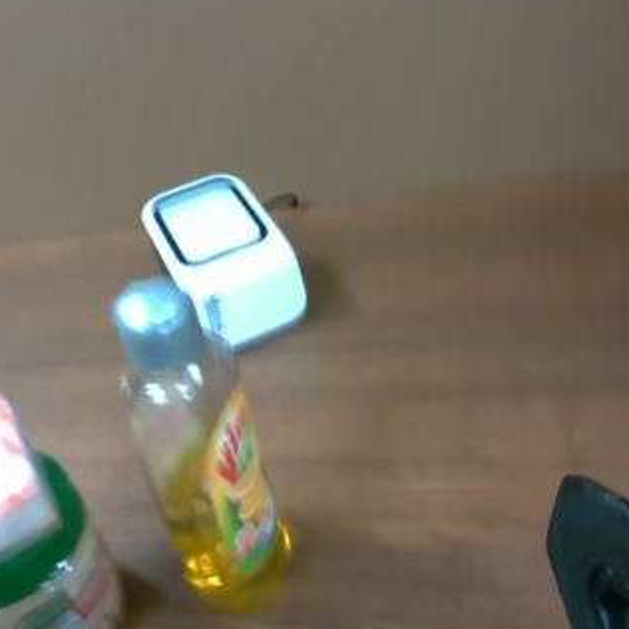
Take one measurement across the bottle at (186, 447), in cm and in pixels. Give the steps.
Real size ≈ 4.8 cm
Endpoints: (143, 461), (254, 426)
Size in the image = √((254 − 143)² + (461 − 426)²) = 116 px
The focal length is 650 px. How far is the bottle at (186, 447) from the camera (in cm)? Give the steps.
Distance = focal length × real size ÷ size in the image = 650 × 4.8 ÷ 116 = 26.9 cm
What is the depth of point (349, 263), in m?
0.548
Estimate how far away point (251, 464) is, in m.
0.277
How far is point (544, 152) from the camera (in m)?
0.583
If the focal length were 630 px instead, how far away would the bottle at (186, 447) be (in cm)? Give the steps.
Distance = focal length × real size ÷ size in the image = 630 × 4.8 ÷ 116 = 26.1 cm
